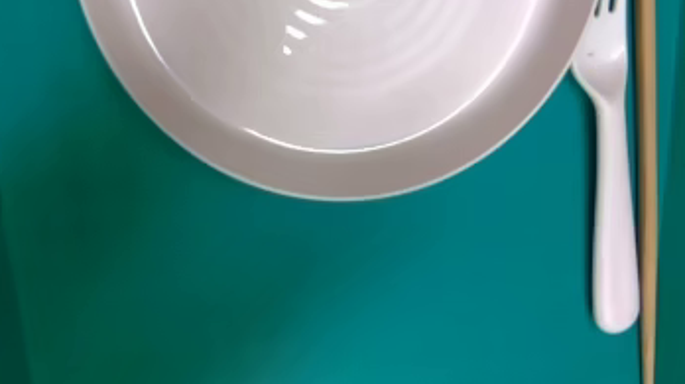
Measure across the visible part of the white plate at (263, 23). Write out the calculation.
Actual size: about 17.7 cm
Edges: (89, 23), (585, 23)
Size in pixels = 585 - 89 = 496 px
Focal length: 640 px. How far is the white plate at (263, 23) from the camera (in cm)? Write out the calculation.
Distance from the camera = focal length * actual size / size in pixels = 640 * 17.7 / 496 = 22.8 cm
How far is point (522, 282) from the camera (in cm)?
27.8
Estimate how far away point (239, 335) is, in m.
0.27
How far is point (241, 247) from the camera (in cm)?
26.0
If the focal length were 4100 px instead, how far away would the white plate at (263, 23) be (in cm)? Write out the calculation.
Distance from the camera = focal length * actual size / size in pixels = 4100 * 17.7 / 496 = 146.3 cm
